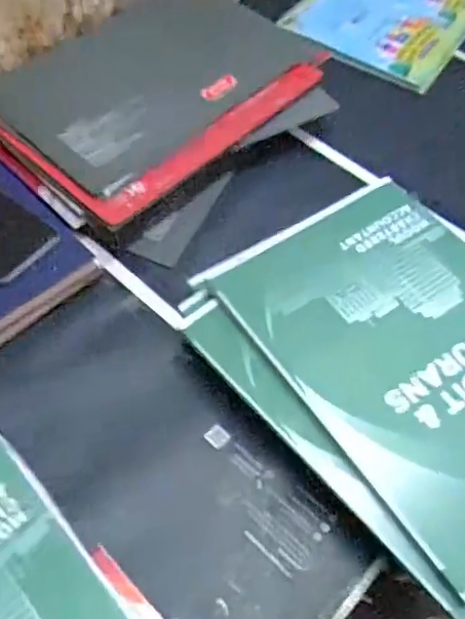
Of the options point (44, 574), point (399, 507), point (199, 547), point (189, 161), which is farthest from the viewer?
point (189, 161)

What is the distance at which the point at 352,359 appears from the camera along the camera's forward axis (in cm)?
48.4

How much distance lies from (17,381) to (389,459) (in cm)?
32.1

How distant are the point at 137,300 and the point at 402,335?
246 mm

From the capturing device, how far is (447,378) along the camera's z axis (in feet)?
1.57

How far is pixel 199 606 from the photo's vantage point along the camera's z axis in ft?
1.48

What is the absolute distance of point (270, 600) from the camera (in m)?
0.45

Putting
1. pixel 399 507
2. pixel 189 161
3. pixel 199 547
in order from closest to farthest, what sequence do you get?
pixel 399 507
pixel 199 547
pixel 189 161

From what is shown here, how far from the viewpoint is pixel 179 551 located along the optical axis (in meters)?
0.47

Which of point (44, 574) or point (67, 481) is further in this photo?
point (67, 481)

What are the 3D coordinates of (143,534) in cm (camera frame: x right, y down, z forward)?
(-7.0, 17.6, 47.7)

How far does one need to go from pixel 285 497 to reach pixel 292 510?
0.037 feet

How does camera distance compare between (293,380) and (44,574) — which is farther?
(293,380)

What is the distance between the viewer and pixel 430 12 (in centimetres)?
85.8

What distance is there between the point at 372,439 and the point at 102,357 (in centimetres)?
24.9

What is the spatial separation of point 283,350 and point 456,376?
13.8 centimetres

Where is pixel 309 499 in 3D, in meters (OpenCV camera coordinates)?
(0.061, 0.151, 0.483)

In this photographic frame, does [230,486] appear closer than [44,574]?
No

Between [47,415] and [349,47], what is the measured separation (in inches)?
24.50

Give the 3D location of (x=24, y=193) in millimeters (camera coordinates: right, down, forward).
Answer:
(-204, -114, 593)

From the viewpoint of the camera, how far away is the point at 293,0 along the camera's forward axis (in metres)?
0.85

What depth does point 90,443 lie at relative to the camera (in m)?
0.51

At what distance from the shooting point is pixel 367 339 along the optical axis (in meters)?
0.49
